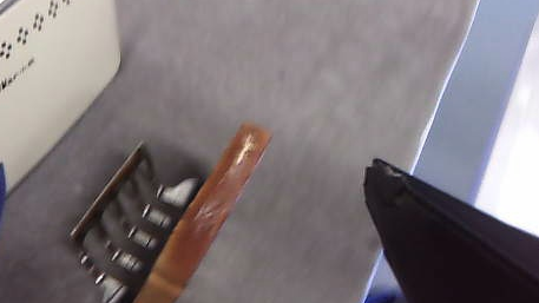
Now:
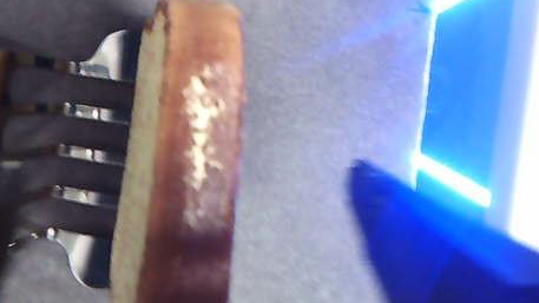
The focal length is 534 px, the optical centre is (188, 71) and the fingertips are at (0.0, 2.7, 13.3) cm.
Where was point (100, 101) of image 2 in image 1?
[167, 211]
